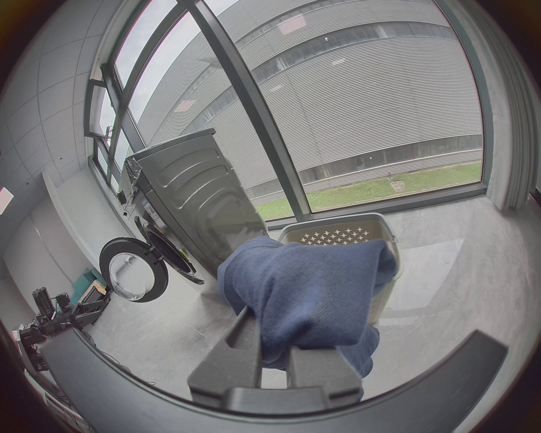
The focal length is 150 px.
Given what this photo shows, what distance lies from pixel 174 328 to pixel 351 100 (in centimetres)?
179.0

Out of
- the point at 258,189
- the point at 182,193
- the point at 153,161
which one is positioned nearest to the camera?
the point at 153,161

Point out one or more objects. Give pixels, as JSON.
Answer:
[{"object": "blue garment", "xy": [310, 290]}]

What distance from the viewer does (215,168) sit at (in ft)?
1.86

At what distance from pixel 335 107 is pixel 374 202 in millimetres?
663

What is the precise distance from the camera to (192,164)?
1.566 ft

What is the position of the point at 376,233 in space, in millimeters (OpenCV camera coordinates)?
(353, 60, 424)

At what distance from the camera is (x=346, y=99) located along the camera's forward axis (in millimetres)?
604

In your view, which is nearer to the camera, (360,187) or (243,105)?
(243,105)

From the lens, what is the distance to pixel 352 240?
0.49 meters

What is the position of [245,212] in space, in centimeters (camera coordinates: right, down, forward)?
(-11.7, -1.6, 68.0)

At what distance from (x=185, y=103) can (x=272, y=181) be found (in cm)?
95.5

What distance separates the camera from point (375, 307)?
0.993 feet

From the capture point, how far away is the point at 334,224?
0.49 m

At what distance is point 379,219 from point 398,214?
61.4cm

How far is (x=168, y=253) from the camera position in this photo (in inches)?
28.20

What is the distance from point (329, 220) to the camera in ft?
1.61

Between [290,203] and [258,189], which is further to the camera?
[258,189]
